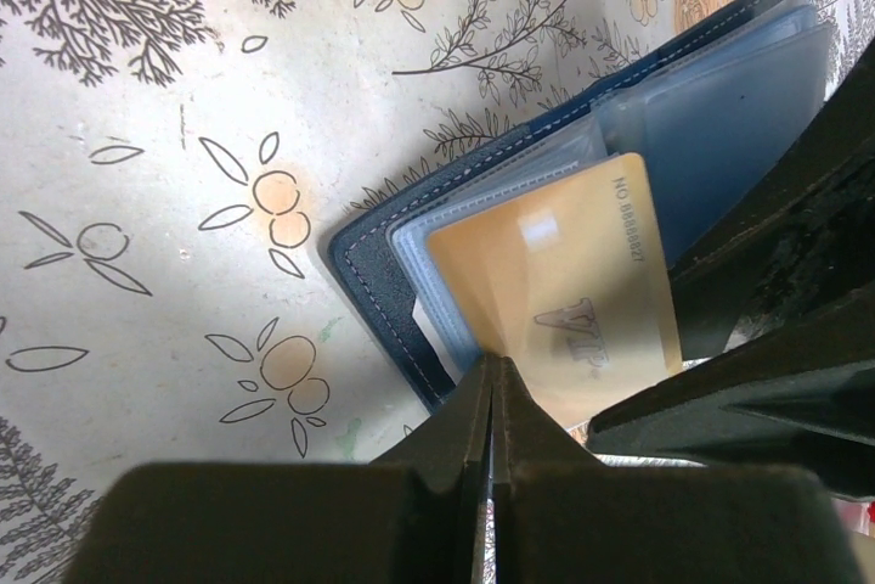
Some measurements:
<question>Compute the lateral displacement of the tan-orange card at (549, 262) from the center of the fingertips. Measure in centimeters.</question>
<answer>Right 1.4 centimeters</answer>
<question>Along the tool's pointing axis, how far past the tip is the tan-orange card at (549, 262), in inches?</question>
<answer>0.3 inches</answer>
